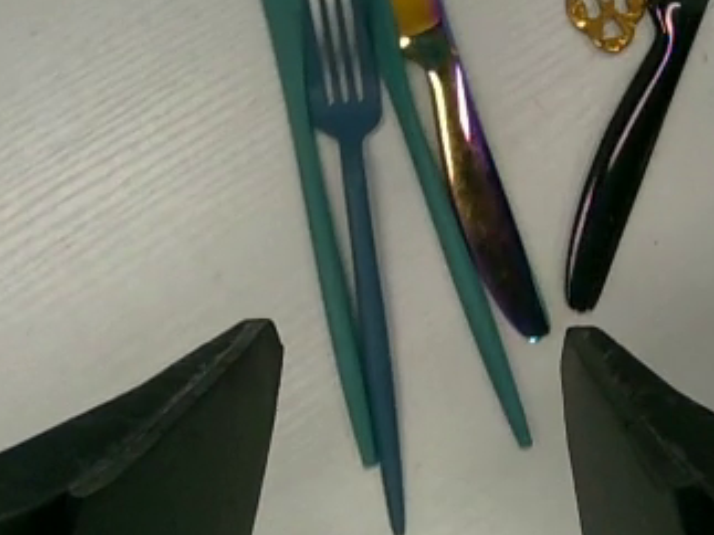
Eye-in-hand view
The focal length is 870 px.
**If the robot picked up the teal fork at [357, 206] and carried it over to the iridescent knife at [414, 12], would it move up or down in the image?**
up

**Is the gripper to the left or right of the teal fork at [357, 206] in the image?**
right

